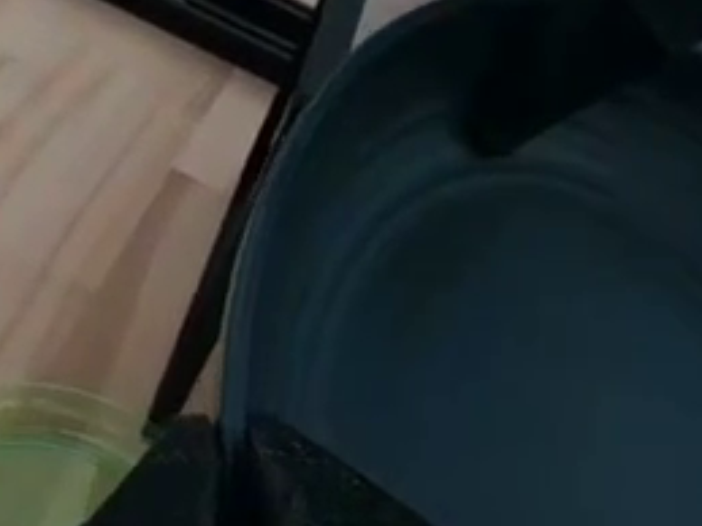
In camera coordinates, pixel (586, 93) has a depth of 188 mm.
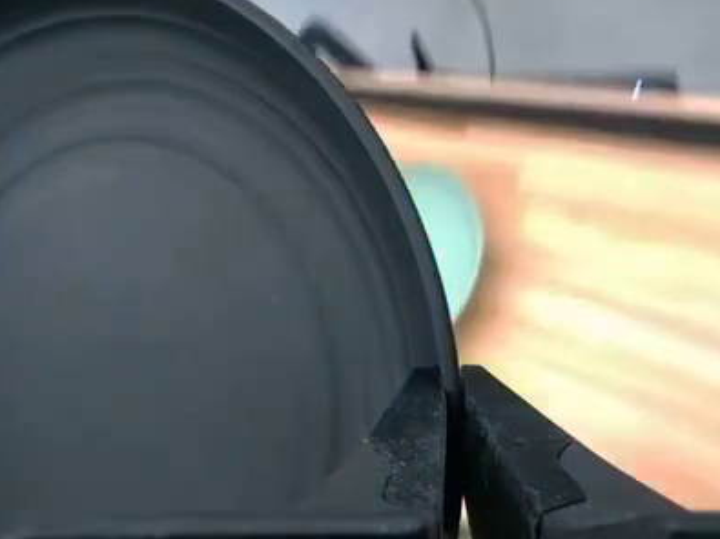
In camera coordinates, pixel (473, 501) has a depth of 86 mm.
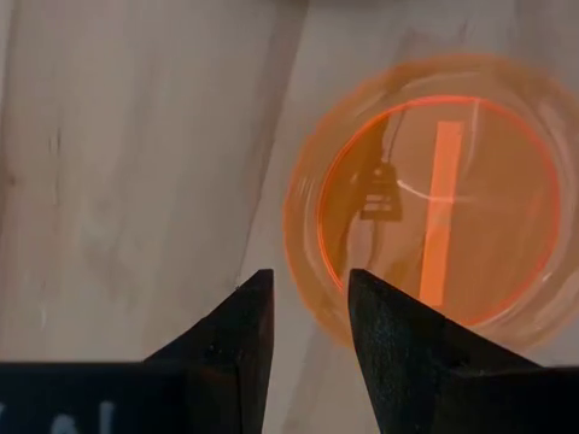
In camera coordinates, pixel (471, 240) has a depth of 215 mm.
